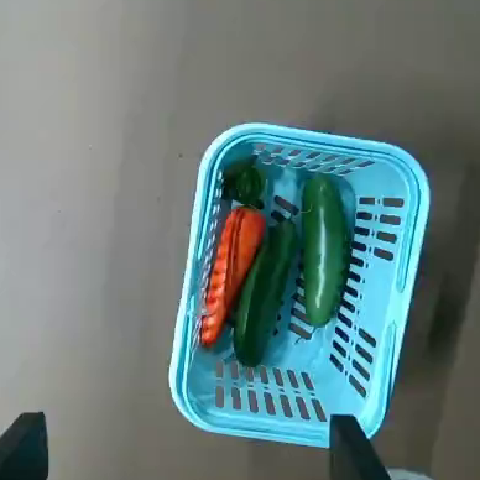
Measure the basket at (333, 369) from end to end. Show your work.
Real size ≈ 27.1 cm
Edges: (273, 439), (322, 134)
Apparent size = √((322 − 273)² + (439 − 134)²) = 309 px
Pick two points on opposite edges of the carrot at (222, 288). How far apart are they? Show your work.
Real size ≈ 16.5 cm
Edges: (203, 342), (251, 208)
Apparent size = √((251 − 203)² + (342 − 208)²) = 142 px
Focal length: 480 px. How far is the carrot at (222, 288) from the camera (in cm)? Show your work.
Distance = focal length × real size ÷ apparent size = 480 × 16.5 ÷ 142 = 55.8 cm
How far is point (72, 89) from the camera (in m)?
0.539
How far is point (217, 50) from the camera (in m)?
0.535
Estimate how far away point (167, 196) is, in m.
0.555
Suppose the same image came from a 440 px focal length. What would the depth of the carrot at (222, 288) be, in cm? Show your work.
Distance = focal length × real size ÷ apparent size = 440 × 16.5 ÷ 142 = 51.1 cm
